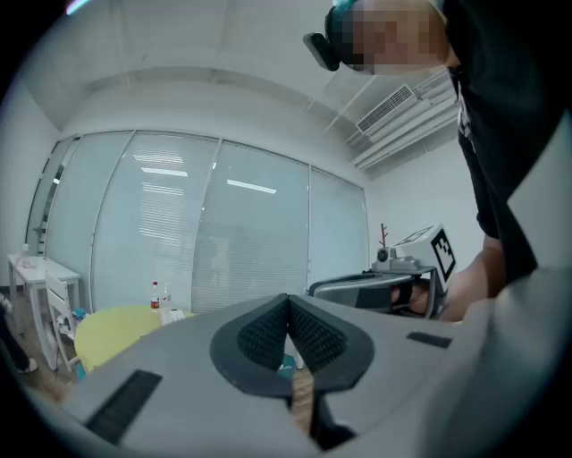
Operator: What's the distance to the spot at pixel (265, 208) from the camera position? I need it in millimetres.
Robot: Somewhere near 1300 millimetres.
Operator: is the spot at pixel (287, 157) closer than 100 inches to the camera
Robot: Yes
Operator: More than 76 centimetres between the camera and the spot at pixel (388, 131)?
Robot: Yes
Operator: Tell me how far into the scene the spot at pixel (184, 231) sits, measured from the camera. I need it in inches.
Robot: Somewhere near 39.1 inches.
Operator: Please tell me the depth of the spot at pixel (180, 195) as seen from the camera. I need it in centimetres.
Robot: Depth: 101.7 centimetres.
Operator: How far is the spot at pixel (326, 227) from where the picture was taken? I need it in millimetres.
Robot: The camera is 1544 millimetres from the spot at pixel (326, 227).
